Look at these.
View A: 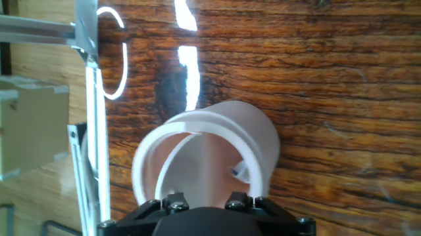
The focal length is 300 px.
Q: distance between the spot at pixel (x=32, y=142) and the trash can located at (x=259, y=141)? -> It comes to 151.8 cm.
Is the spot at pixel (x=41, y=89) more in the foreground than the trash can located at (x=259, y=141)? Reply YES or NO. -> NO
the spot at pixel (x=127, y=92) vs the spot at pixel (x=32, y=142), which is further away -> Probably the spot at pixel (x=32, y=142).
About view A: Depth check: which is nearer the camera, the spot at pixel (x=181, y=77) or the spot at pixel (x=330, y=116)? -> Should be the spot at pixel (x=330, y=116).
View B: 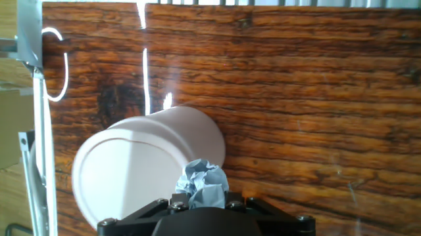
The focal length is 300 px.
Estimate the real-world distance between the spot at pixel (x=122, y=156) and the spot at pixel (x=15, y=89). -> roughly 146.5 cm
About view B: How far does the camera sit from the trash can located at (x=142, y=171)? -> Depth: 30.8 cm.
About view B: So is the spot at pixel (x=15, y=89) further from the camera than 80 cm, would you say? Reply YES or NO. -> YES
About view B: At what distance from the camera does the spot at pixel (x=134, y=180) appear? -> The spot at pixel (x=134, y=180) sits about 30.9 cm away.
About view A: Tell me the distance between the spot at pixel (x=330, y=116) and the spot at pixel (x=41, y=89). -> Close to 145.2 cm.
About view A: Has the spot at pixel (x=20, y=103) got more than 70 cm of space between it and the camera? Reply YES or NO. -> YES
